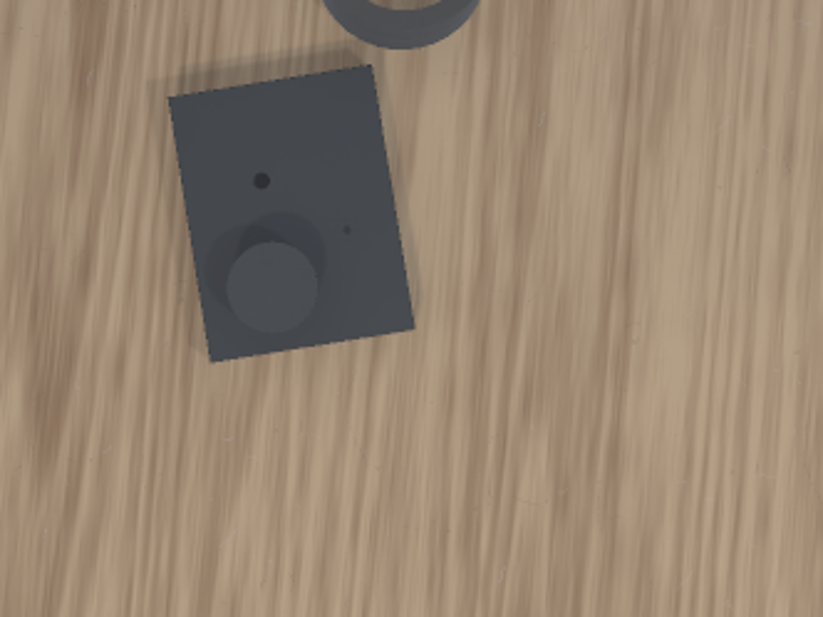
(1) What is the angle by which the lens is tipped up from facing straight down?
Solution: 2 degrees
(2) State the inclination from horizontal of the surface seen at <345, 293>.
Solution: 0 degrees
